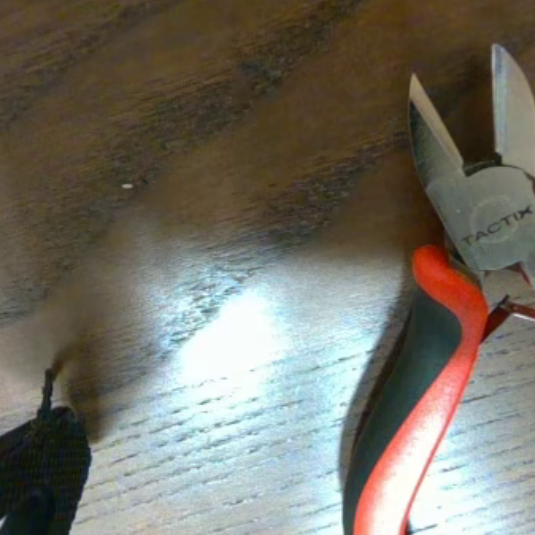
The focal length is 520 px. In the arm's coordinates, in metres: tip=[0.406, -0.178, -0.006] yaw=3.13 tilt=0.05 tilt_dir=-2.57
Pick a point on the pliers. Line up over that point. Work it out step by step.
Pliers: at (504, 237)
Where the gripper would land: (326, 429)
Gap right in the image: about 0.024 m
Gap up in the image: about 0.044 m
Image right, in the arm's axes = (cos(yaw), sin(yaw)) = (cos(3.13), sin(3.13)) = (-1.000, 0.012)
Image up, in the arm's axes = (-sin(yaw), cos(yaw)) = (-0.012, -1.000)
Move = gap right * image right + gap up * image up = 0.024 * (-1.000, 0.012) + 0.044 * (-0.012, -1.000) = (-0.025, -0.044) m
Target = tip + move = (0.406, -0.178) + (-0.025, -0.044) = (0.381, -0.222) m
Length of the move = sqrt((-0.025)^2 + (-0.044)^2) = 0.051 m
Lined up already (within 0.02 m)? 0.051 >= 0.02, so no
